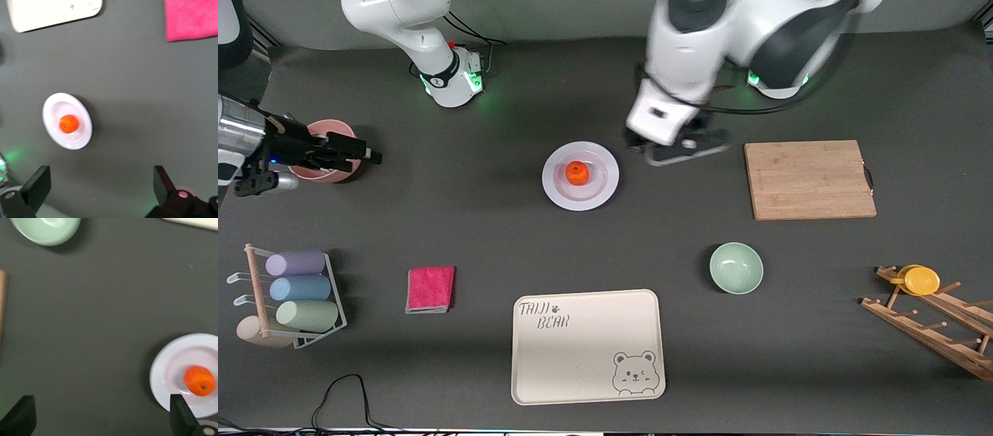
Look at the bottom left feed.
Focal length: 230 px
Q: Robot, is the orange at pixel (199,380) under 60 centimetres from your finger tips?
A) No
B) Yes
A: B
